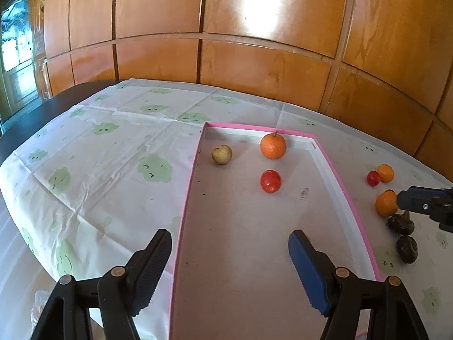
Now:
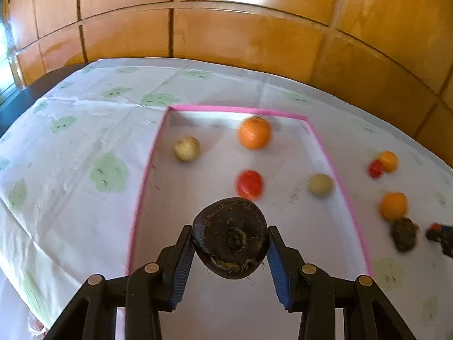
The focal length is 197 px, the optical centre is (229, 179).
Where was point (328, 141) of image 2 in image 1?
[332, 157]
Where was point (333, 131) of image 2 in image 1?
[337, 149]
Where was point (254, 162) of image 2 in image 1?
[273, 167]
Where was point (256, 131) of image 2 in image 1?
[274, 144]
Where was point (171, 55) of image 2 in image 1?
[198, 81]
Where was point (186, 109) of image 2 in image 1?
[219, 126]
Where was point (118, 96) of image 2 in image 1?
[157, 111]
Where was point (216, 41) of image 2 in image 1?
[239, 71]
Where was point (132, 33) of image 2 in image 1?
[164, 57]
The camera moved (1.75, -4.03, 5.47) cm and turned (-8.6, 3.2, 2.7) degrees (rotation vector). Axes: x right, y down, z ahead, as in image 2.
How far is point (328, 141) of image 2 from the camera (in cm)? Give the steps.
Match in image 1: (332, 157)
Lens distortion: too large to triangulate
Depth by eye ~ 27.3 cm
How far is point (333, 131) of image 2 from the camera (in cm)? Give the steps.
Match in image 1: (337, 149)
Lens distortion: too large to triangulate
Depth by eye ~ 29.5 cm
